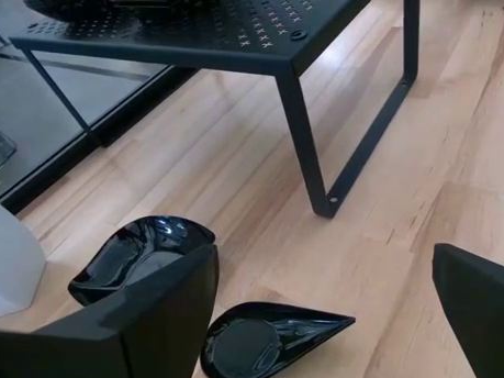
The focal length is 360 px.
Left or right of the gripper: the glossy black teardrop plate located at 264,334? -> left
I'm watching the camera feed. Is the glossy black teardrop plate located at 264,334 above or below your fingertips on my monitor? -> below
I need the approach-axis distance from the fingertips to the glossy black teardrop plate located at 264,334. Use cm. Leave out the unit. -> 8.3
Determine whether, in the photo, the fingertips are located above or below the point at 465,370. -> above
